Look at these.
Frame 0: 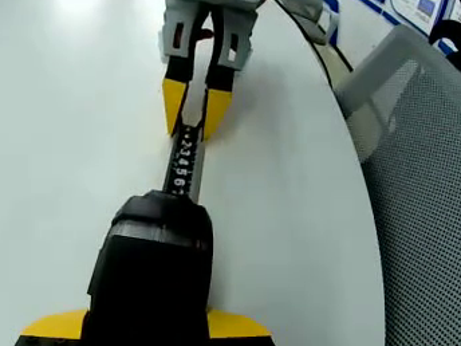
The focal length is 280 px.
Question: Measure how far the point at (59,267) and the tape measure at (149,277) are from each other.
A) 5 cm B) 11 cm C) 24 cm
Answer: B

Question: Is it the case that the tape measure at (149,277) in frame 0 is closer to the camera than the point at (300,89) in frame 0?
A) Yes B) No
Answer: A

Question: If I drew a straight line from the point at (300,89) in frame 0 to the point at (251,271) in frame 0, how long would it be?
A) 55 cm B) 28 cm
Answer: B

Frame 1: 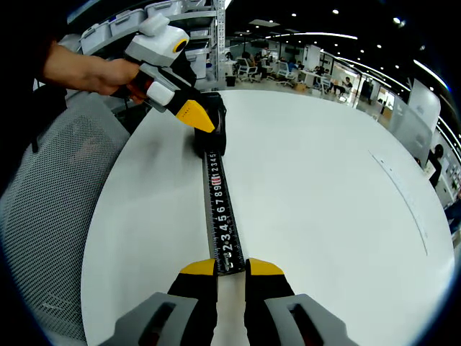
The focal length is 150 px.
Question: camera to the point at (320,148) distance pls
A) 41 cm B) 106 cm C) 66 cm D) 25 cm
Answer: D

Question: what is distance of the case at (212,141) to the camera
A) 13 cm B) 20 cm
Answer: B

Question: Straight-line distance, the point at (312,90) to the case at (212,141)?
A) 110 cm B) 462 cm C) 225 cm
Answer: B

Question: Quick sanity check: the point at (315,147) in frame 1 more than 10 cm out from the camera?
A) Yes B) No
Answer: A

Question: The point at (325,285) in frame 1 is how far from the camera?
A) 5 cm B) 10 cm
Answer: B

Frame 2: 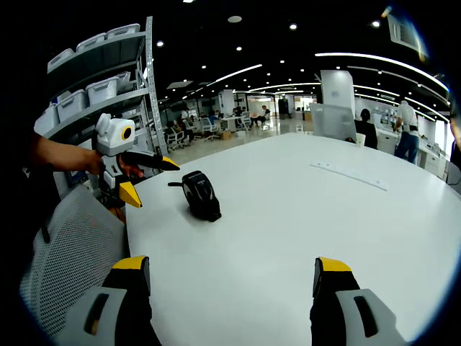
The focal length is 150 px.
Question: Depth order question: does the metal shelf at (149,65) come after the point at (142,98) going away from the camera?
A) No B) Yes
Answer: A

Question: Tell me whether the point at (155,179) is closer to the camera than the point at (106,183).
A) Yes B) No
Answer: B

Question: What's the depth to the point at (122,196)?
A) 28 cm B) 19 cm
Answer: B

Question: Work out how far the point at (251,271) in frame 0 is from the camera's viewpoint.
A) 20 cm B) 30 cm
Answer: A

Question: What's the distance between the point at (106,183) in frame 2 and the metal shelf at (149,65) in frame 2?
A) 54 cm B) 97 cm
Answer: B

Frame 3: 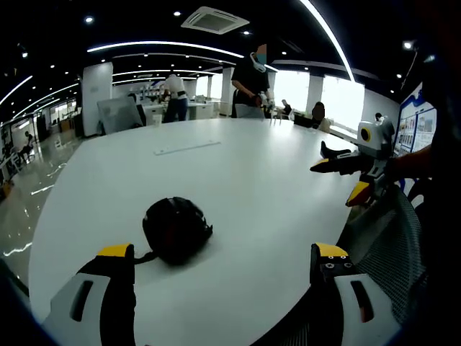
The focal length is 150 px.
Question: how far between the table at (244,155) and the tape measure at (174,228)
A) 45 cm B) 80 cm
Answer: A

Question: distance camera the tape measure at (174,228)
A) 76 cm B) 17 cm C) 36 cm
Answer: B

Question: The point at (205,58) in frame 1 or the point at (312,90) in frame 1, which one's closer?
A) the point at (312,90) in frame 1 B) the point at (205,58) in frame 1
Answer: B

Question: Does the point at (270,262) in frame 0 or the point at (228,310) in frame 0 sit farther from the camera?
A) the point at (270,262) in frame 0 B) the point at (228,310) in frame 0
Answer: A

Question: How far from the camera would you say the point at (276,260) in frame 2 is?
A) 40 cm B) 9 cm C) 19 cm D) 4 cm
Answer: C

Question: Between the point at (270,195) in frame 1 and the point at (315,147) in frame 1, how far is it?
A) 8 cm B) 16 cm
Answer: B

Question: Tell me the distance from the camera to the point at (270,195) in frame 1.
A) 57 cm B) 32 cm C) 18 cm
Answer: C

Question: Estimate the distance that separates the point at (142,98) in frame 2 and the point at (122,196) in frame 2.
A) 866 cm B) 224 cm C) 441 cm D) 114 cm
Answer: D

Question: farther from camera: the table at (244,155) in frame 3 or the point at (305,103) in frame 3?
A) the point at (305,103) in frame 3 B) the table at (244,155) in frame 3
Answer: A

